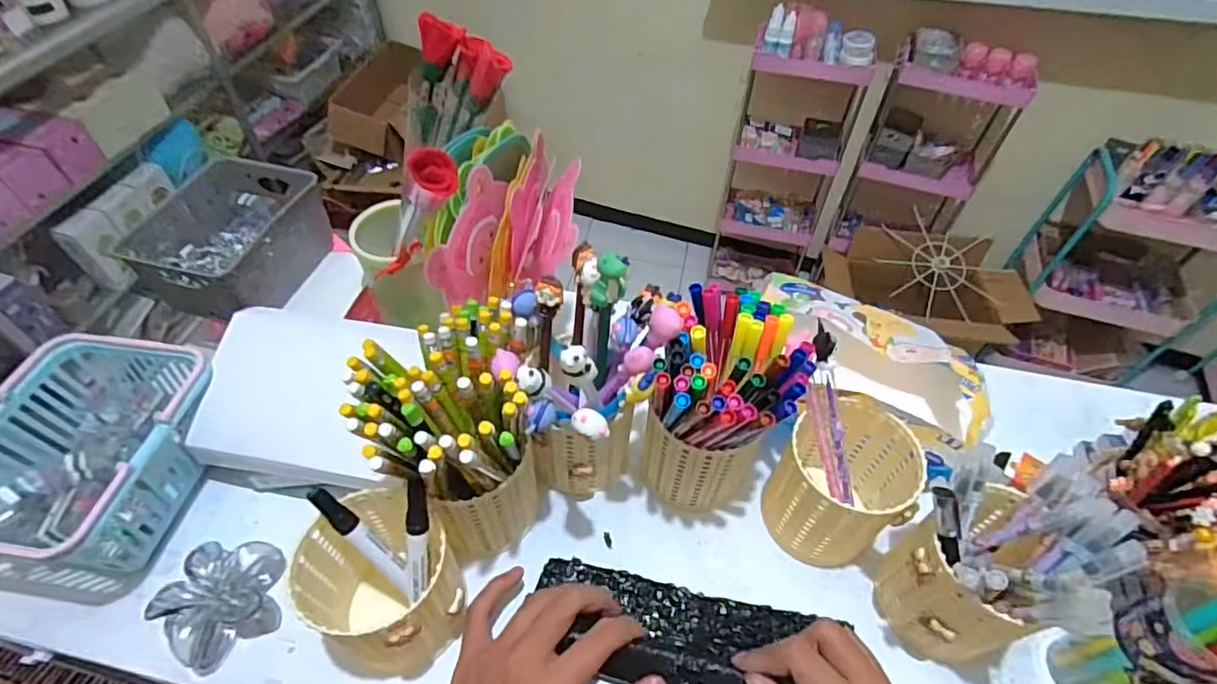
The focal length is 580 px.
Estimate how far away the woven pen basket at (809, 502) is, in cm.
42.2
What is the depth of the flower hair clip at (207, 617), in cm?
39.4
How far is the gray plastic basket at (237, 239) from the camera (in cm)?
52.7
